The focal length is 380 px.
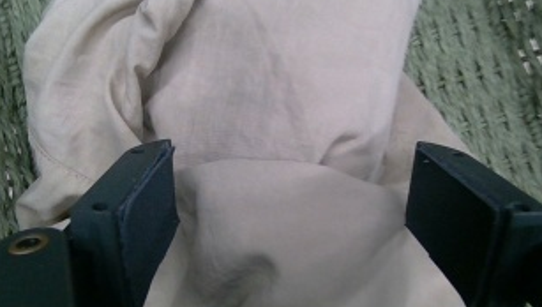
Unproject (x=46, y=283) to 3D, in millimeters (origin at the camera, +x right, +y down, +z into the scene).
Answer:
(-36, 21, 60)

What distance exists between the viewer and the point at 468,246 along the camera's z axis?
0.261ft

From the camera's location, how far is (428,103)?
0.631 ft

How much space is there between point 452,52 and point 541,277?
0.15 m

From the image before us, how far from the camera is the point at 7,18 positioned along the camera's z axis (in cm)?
19.5

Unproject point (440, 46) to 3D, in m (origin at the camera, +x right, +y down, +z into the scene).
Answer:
(0.088, -0.055, 0.201)

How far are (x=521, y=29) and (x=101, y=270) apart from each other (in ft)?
0.70

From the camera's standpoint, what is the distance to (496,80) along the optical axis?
0.653ft

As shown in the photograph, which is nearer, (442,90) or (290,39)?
(290,39)

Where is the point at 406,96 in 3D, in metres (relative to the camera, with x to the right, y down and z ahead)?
(0.067, -0.028, 0.190)

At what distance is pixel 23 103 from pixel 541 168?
261mm

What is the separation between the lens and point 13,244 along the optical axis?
6.8 centimetres

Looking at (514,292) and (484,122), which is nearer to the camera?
(514,292)

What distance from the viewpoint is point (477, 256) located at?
0.251ft

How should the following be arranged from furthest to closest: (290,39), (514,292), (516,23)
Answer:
(516,23) → (290,39) → (514,292)

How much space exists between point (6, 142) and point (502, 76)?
0.24 m

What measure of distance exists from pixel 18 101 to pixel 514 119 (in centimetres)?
24.9

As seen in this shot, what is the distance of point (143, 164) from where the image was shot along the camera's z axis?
0.292 ft

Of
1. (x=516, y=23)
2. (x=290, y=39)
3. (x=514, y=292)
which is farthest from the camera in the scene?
(x=516, y=23)

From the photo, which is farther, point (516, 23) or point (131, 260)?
point (516, 23)

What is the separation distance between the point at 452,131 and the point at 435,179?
0.367 feet

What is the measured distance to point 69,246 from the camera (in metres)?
0.07

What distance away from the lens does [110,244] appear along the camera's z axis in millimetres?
71
